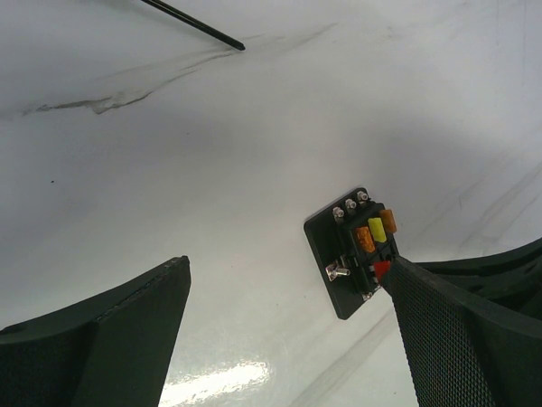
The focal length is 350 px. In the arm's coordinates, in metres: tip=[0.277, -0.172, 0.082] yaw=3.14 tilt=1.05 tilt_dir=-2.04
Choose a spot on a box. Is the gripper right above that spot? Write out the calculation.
Box: pixel (357, 249)
Where the gripper would land: (200, 250)
Error right in the image ≈ 0.111 m
Error up in the image ≈ -0.003 m
Image right, in the arm's axes = (cos(yaw), sin(yaw)) = (cos(3.14), sin(3.14)) = (-1.000, 0.002)
Image up, in the arm's axes = (-sin(yaw), cos(yaw)) = (-0.002, -1.000)
Move = error right × image right + error up × image up = 0.111 × (-1.000, 0.002) + (-0.003) × (-0.002, -1.000) = (-0.111, 0.003) m
Target = tip + move = (0.277, -0.172) + (-0.111, 0.003) = (0.166, -0.169) m
Distance to move = √((-0.111)² + 0.003²) = 0.111 m
Lined up (within 0.02 m)? 0.111 ≥ 0.02, so no
